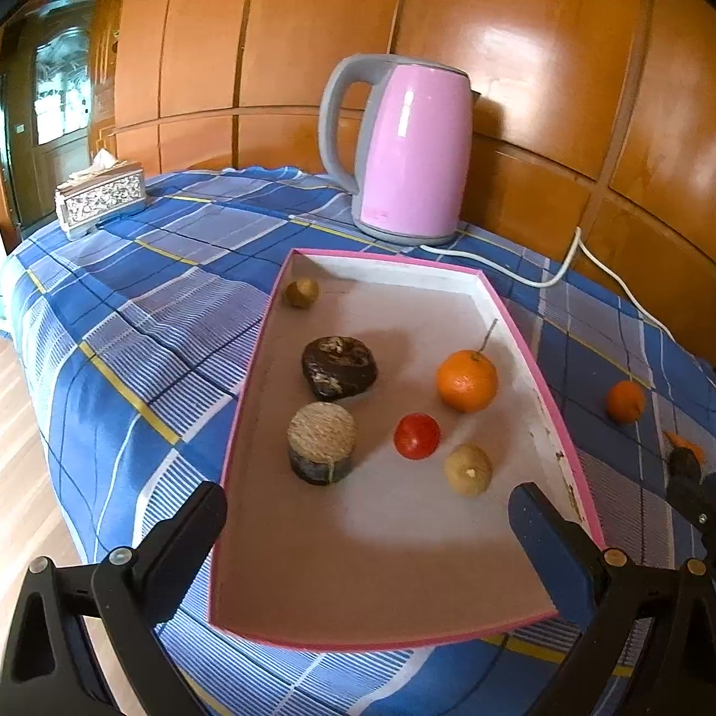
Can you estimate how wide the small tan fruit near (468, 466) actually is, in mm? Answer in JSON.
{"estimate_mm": 25}
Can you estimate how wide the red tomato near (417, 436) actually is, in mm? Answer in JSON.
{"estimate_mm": 25}
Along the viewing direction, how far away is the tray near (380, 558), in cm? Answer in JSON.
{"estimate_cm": 15.0}
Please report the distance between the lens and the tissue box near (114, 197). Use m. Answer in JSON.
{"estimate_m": 0.398}
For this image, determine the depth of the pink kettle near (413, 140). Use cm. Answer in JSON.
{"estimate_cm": 30.8}
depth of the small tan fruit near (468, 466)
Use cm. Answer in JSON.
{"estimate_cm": 16.6}
